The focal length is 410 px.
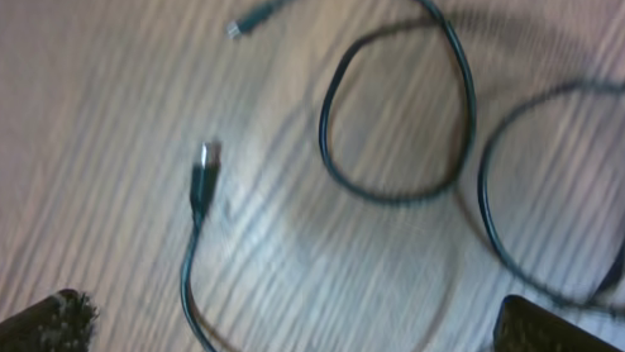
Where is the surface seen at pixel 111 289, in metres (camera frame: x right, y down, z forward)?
(-0.130, 0.073, 0.262)

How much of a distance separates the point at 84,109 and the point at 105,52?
39mm

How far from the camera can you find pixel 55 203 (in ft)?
0.859

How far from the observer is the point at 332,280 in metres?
0.253

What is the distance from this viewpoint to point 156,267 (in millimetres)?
260

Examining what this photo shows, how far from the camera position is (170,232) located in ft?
0.846

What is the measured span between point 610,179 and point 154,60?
281 mm

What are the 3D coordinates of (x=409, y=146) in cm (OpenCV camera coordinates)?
(5.7, -1.8, 24.6)

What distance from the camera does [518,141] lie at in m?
0.241

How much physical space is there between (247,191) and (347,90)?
0.285 feet

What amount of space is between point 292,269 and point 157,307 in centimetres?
9.1

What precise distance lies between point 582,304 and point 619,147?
93mm

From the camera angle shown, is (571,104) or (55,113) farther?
(55,113)

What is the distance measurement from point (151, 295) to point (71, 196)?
0.083 meters

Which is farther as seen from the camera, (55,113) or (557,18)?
(55,113)

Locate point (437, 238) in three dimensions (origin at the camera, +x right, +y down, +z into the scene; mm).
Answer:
(74, 37, 248)

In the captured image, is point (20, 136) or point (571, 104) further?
point (20, 136)

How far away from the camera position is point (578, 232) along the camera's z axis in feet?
0.794

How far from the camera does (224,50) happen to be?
9.83 inches

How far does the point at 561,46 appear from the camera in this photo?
0.778 feet

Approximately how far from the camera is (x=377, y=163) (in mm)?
247
